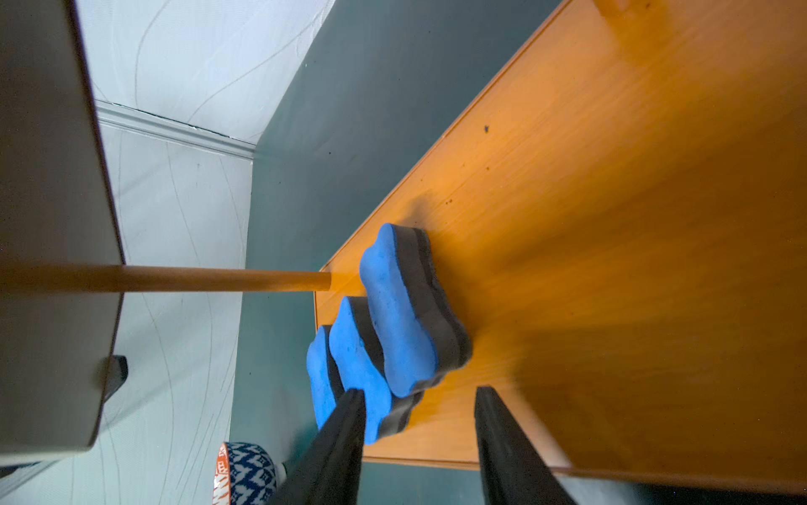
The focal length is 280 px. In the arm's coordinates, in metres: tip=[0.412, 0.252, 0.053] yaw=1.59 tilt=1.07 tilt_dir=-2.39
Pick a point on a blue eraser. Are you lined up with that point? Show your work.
Blue eraser: pixel (424, 339)
Spot straight below the gripper: (490, 395)
Gap right in the image ≈ -0.012 m
Gap up in the image ≈ 0.021 m
Image right, in the arm's axes = (cos(yaw), sin(yaw)) = (cos(1.59), sin(1.59)) = (-0.019, 1.000)
Image up, in the arm's axes = (-sin(yaw), cos(yaw)) = (-1.000, -0.019)
Move = gap right × image right + gap up × image up = -0.012 × (-0.019, 1.000) + 0.021 × (-1.000, -0.019) = (-0.021, -0.012) m
Target = tip + move = (0.412, 0.252) + (-0.021, -0.012) = (0.391, 0.240) m
Length of the move = √((-0.021)² + (-0.012)²) = 0.024 m
Lined up (within 0.02 m)? 0.024 ≥ 0.02, so no
